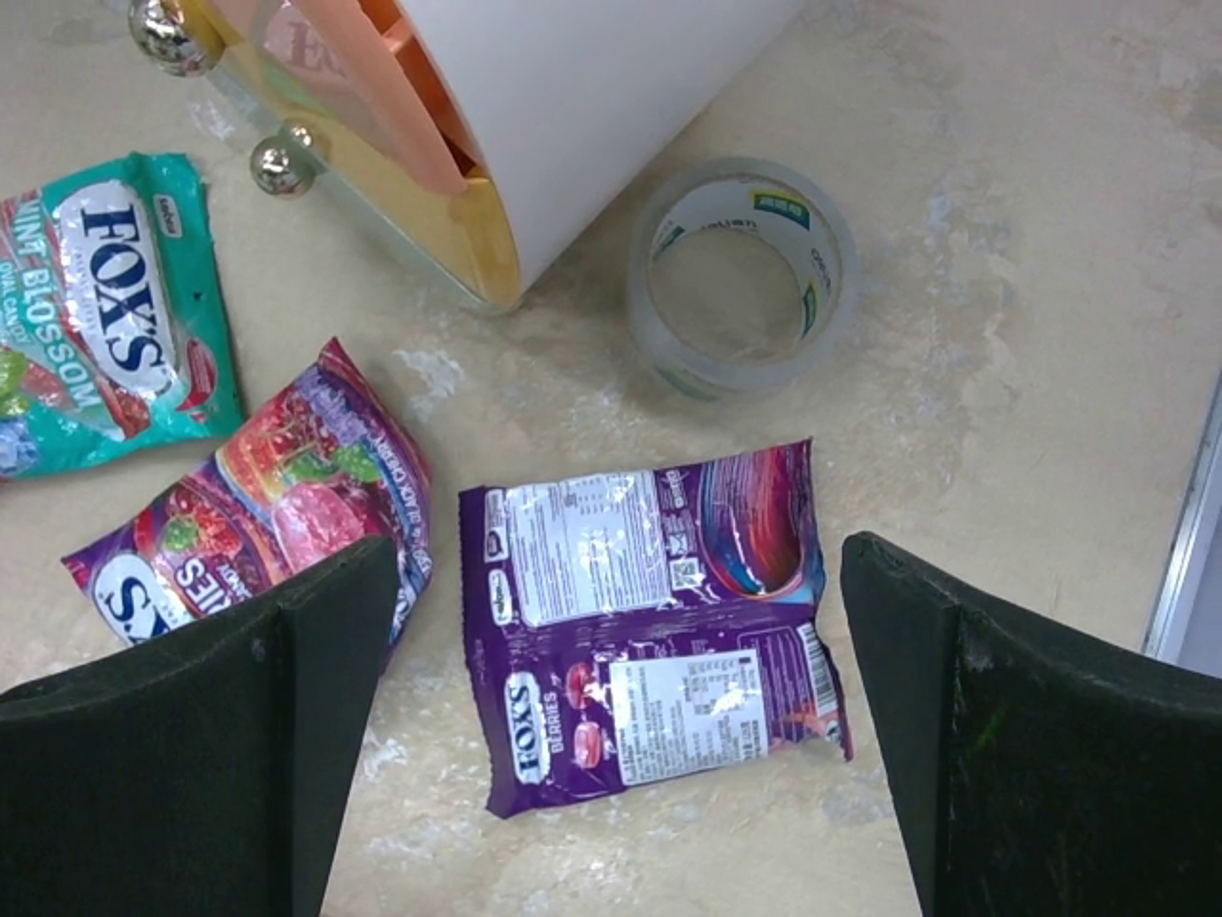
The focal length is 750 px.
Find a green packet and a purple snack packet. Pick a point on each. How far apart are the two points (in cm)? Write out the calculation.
Green packet: at (117, 363), depth: about 30.1 cm
Purple snack packet: at (642, 640), depth: about 30.2 cm
Gap across the image: about 24.0 cm
Depth gap = 30.2 - 30.1 = 0.1 cm
Distance = sqrt(gap across the image^2 + depth gap^2) = sqrt(24.0^2 + 0.1^2) = 24.0 cm
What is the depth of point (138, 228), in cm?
31.3
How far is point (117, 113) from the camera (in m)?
0.345
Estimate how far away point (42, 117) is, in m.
0.343
